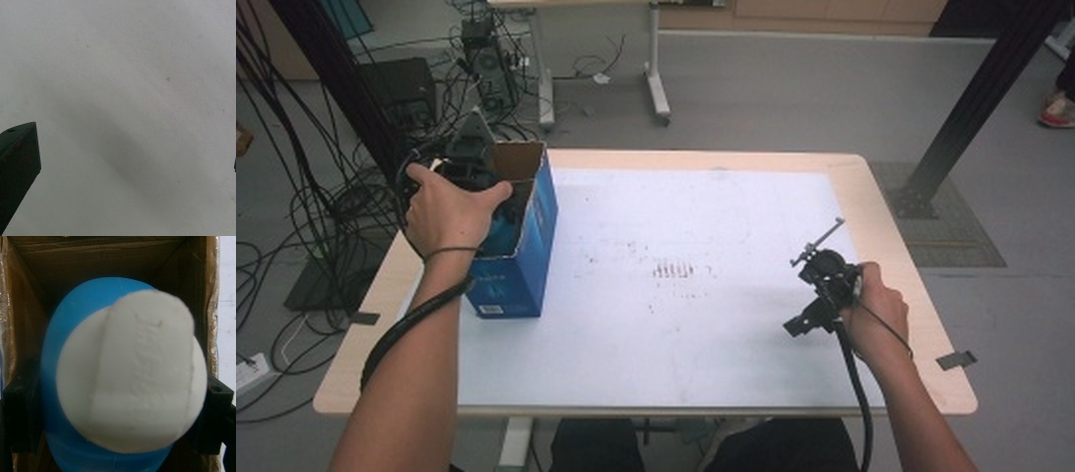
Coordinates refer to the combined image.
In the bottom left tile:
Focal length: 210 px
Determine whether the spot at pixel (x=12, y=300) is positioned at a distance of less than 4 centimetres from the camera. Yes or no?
no
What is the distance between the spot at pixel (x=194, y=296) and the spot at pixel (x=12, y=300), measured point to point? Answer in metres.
0.090 metres
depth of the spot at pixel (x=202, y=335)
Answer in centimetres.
10.6 centimetres
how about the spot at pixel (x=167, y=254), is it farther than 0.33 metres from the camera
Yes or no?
no
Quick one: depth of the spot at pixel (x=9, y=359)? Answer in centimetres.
9.1 centimetres
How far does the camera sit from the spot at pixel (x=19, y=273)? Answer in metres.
0.108 metres
